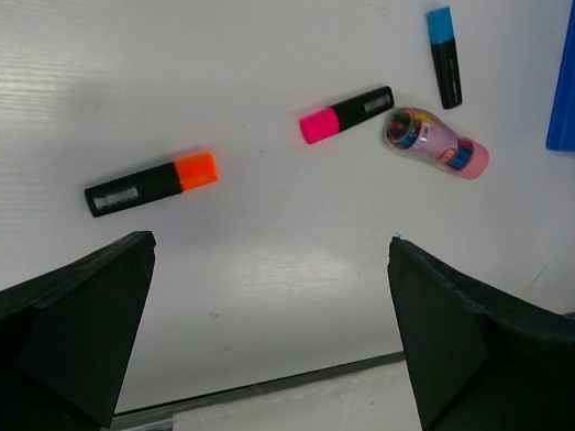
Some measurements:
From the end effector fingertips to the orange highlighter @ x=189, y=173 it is 8.8 inches.
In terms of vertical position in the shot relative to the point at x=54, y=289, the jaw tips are further up.
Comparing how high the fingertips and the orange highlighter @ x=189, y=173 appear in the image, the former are lower.
